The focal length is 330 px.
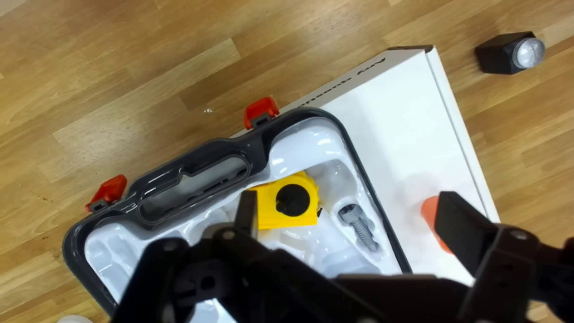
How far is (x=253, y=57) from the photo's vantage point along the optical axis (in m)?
0.386

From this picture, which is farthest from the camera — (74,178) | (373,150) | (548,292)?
(74,178)

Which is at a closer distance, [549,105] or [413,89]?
[413,89]

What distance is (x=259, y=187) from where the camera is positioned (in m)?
0.274

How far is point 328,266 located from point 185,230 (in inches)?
5.77

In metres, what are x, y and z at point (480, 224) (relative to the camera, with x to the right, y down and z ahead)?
(0.075, 0.023, 0.127)

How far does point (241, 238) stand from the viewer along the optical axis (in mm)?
113

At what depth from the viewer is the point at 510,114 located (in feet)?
1.405

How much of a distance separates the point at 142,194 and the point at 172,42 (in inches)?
7.63

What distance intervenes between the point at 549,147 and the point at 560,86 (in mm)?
81

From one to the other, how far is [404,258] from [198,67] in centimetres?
30.5

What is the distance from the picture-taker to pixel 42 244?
443mm

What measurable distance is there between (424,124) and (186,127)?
272mm

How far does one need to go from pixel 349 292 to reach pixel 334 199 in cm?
21.7

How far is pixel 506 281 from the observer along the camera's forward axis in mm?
86

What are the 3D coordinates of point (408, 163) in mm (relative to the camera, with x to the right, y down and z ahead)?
(121, 1, 330)

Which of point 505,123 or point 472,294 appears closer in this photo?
point 472,294

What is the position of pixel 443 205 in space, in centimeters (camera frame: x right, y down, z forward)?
(7.2, 2.0, 15.3)

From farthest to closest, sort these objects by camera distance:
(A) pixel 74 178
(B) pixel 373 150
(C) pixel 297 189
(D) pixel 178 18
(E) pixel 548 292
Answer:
(A) pixel 74 178
(D) pixel 178 18
(B) pixel 373 150
(C) pixel 297 189
(E) pixel 548 292

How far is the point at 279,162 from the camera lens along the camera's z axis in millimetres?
261

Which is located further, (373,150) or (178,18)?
(178,18)

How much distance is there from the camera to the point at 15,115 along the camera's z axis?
39.2 cm

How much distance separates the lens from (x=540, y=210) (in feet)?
1.569
